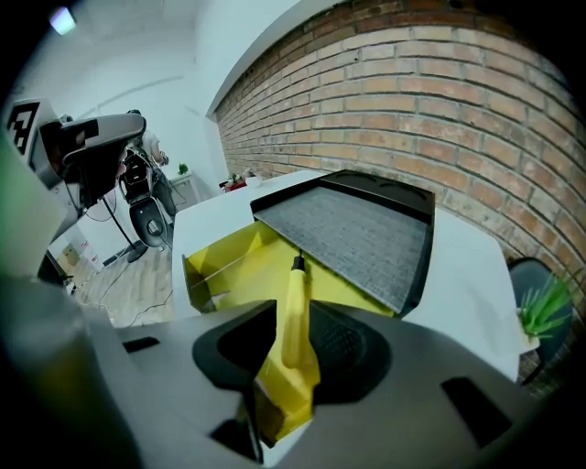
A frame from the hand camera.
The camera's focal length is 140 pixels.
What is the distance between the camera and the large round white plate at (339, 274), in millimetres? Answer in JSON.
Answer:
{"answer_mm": null}
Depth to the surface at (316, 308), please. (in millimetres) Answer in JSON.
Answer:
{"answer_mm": 92}
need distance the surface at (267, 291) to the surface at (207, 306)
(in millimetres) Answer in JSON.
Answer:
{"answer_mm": 70}
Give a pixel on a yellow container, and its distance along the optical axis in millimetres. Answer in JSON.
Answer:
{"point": [224, 261], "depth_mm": 184}
